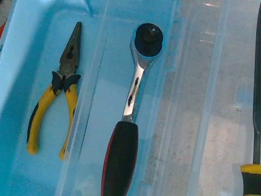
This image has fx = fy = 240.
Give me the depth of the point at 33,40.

27.3 centimetres

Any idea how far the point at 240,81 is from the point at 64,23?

21.6 centimetres

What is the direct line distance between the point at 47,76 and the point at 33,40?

4.3 centimetres

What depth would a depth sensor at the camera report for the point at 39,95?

28.0 centimetres

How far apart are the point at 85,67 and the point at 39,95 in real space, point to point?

6.3 centimetres

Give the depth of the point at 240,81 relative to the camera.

28.1 centimetres

